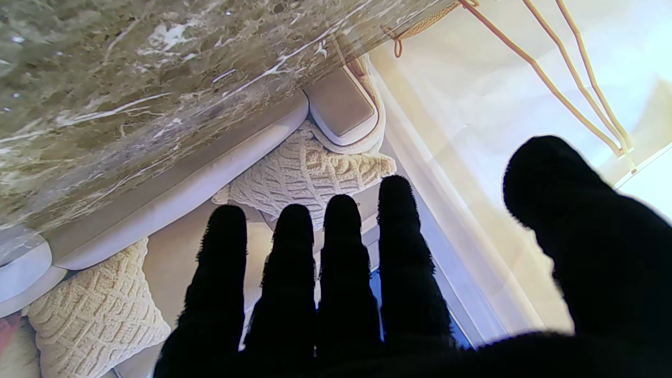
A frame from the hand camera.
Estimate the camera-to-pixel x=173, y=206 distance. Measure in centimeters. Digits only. 50.0
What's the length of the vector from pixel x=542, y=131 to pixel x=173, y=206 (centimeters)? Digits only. 64.7
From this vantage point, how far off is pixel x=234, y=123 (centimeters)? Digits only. 46.8
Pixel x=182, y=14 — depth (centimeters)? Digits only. 18.0
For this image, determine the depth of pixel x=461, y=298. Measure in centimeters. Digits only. 47.3
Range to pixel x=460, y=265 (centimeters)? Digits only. 47.8
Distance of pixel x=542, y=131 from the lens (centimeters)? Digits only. 50.8
